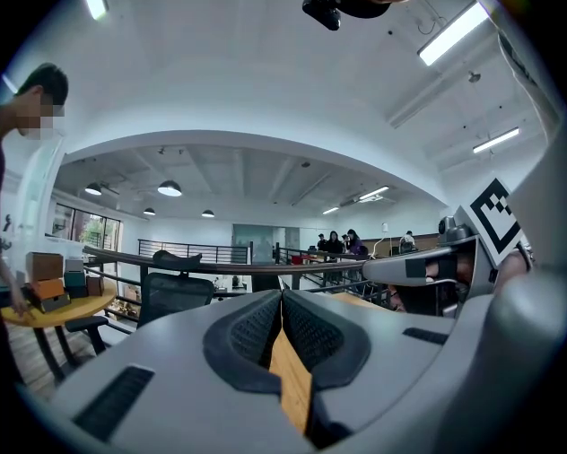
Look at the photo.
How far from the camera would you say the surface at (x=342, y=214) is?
It's roughly 6.91 meters from the lens.
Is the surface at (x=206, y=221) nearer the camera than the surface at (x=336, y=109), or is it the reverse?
Going with the surface at (x=336, y=109).
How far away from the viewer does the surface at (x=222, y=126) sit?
Roughly 1.09 meters from the viewpoint.
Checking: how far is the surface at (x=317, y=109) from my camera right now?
Its depth is about 1.49 meters.
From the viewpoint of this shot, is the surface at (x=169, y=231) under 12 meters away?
yep
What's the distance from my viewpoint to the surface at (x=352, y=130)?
Looks like 1.61 meters.
